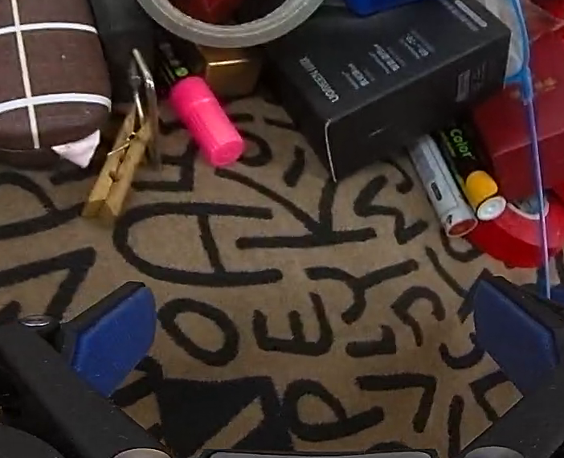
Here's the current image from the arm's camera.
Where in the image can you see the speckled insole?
I don't see the speckled insole anywhere in the frame.
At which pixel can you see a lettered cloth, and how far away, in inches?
(214, 243), 9.1 inches
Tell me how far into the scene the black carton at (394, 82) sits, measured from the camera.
About 9.5 inches from the camera.
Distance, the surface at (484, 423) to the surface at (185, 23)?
Close to 7.8 inches.
